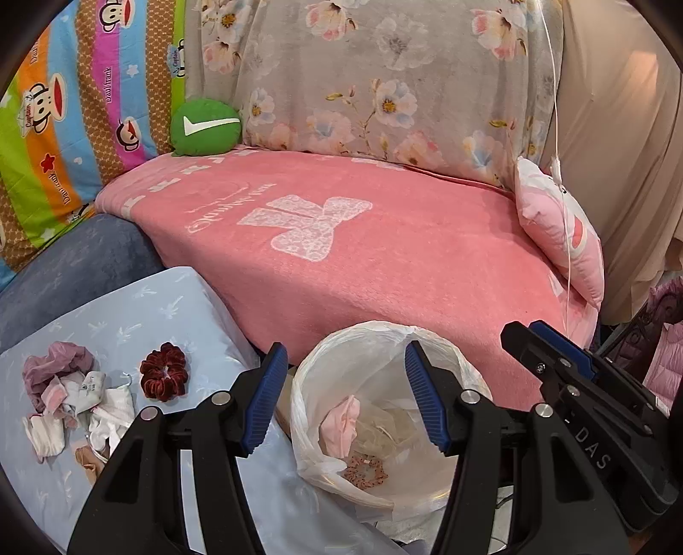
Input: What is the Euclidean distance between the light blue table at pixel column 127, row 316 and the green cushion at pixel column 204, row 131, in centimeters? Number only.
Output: 96.6
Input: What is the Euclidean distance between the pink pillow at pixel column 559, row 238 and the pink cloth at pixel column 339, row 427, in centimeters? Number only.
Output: 61.4
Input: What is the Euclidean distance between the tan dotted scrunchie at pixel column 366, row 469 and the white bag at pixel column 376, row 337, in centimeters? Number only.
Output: 25.8
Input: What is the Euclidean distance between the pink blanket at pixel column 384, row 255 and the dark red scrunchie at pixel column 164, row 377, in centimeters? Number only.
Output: 39.8
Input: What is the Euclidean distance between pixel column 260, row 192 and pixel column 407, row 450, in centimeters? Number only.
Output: 67.6
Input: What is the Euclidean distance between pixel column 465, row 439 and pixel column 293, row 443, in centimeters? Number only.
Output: 22.5
